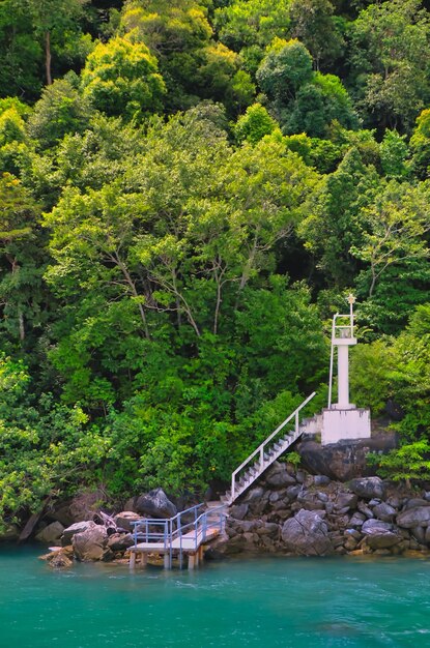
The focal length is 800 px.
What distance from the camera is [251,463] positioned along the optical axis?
27.1m

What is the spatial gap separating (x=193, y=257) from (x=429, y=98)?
2413cm

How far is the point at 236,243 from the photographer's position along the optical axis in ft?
91.1

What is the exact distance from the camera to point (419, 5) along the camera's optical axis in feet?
171

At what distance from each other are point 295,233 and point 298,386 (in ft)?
24.3

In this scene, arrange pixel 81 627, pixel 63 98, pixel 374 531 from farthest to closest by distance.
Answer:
pixel 63 98 → pixel 374 531 → pixel 81 627

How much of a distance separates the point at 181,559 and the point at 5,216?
576 inches

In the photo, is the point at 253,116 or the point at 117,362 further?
the point at 253,116

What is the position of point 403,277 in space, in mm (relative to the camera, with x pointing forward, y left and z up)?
(30594, -7223, 1766)

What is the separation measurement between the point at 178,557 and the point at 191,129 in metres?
19.4

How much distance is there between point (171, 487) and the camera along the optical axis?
2570cm

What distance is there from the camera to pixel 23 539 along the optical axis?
26750mm

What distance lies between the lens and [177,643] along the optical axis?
1652cm

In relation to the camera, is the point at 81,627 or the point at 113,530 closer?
the point at 81,627

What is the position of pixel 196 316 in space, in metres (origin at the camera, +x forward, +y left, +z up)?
(28.80, 0.67, 0.28)

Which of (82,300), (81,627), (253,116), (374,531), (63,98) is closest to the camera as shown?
(81,627)

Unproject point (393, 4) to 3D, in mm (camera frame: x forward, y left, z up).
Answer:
(49344, -11010, 19748)

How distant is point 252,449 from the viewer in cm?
2719

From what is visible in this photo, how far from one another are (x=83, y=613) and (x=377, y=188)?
70.9ft

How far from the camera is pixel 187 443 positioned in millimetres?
26891

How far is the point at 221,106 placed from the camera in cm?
4425

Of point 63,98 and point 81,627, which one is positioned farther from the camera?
point 63,98

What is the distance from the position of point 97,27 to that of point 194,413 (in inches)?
1336
